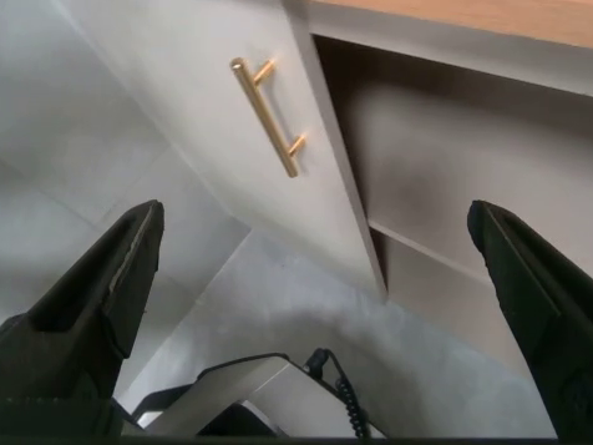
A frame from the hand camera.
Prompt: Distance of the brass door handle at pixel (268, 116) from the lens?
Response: I'd estimate 37.5 cm.

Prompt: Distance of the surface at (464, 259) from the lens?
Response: I'd estimate 49.5 cm.

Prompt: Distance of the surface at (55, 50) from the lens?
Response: I'd estimate 55.5 cm.

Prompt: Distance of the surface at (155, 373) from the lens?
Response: I'd estimate 100.8 cm.

